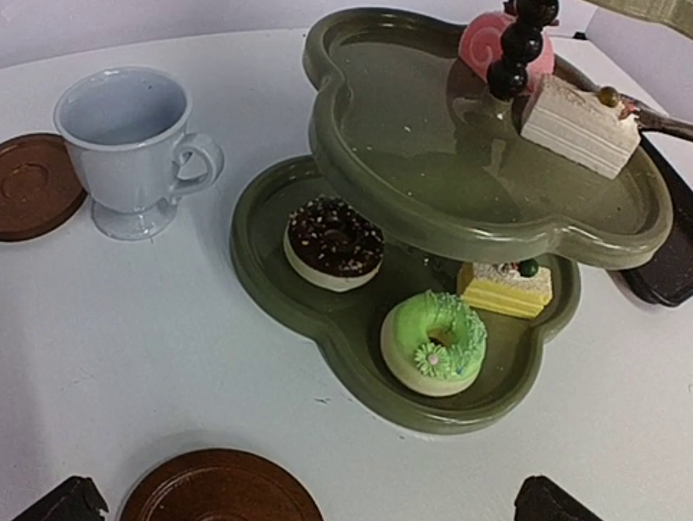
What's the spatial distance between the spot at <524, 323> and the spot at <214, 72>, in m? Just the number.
0.375
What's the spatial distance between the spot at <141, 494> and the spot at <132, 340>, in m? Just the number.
0.099
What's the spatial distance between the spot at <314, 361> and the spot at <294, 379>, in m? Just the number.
0.018
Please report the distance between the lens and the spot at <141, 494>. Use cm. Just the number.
21.7
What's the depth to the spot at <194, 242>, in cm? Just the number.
33.4
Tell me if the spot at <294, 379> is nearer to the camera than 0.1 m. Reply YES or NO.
NO
